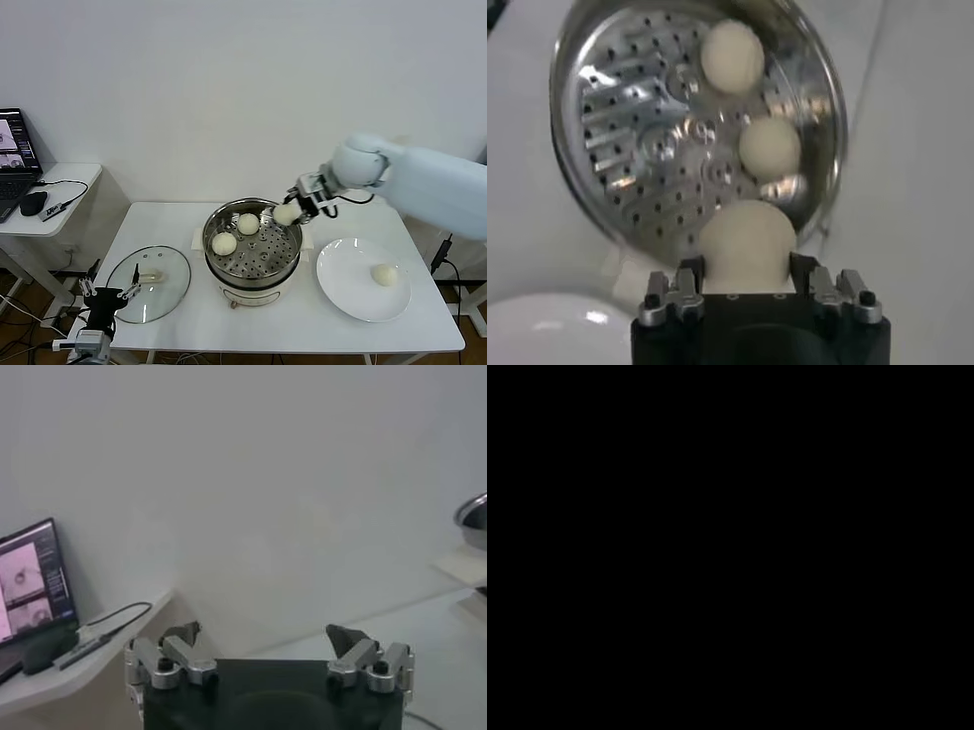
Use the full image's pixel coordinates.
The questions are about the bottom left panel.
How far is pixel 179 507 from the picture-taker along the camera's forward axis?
2.376 feet

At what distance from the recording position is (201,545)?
0.728 metres

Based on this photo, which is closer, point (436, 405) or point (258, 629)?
point (436, 405)

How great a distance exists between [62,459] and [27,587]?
12.25 inches

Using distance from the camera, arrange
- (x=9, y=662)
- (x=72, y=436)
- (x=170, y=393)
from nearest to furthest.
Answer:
(x=9, y=662) → (x=170, y=393) → (x=72, y=436)

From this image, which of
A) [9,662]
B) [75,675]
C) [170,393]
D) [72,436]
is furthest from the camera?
[72,436]

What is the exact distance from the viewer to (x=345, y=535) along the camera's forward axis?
0.668 meters

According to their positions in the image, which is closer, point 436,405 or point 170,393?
point 436,405

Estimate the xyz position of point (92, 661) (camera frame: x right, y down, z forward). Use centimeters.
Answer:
(-20.7, 15.8, 44.9)

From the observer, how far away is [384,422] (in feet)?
2.040

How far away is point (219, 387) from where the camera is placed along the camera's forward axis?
0.667m

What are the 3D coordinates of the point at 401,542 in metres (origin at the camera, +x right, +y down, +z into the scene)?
(0.317, -0.011, 0.649)

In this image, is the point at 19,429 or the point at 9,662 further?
the point at 19,429

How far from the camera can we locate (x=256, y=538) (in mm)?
702

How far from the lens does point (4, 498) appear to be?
0.801 metres

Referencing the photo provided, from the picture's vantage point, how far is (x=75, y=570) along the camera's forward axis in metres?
0.796

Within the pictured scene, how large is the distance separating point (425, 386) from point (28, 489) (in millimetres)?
886

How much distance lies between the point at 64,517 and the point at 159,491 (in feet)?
0.829

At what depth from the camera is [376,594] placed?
2.202 feet

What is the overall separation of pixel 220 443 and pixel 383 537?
1.263 feet

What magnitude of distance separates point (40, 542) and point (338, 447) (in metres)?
0.705

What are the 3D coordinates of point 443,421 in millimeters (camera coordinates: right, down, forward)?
(375, -236, 602)

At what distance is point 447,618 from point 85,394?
85.8 cm
